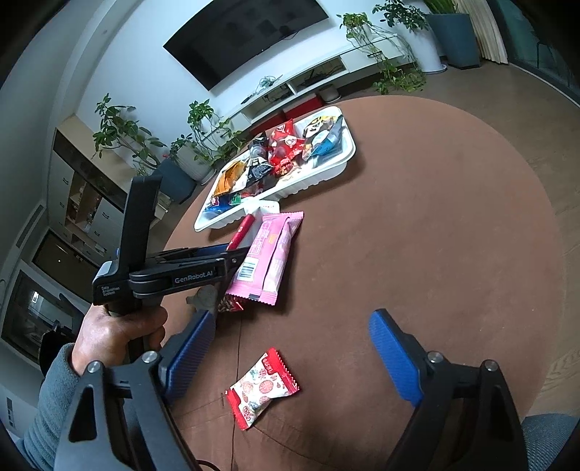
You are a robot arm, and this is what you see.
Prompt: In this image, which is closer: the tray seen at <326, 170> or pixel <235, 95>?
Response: tray seen at <326, 170>

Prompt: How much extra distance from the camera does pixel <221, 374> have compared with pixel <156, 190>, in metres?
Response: 0.034

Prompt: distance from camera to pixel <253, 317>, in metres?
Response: 0.207

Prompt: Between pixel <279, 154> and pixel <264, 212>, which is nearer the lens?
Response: pixel <264, 212>

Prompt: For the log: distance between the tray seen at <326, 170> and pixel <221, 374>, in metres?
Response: 0.240

